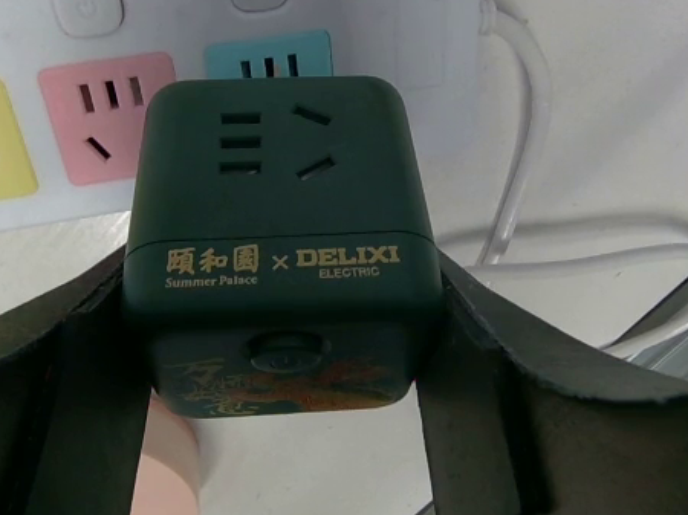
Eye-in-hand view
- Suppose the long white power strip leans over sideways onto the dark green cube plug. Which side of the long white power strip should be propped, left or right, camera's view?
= right
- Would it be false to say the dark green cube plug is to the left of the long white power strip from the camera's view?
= yes
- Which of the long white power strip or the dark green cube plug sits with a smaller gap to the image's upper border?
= the long white power strip
